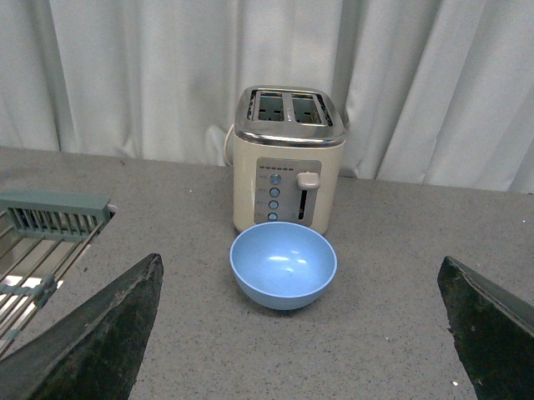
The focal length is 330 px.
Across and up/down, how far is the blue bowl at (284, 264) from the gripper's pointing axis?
1.6 cm to the right; 24.5 cm down
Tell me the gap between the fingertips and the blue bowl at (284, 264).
about 38.1 cm
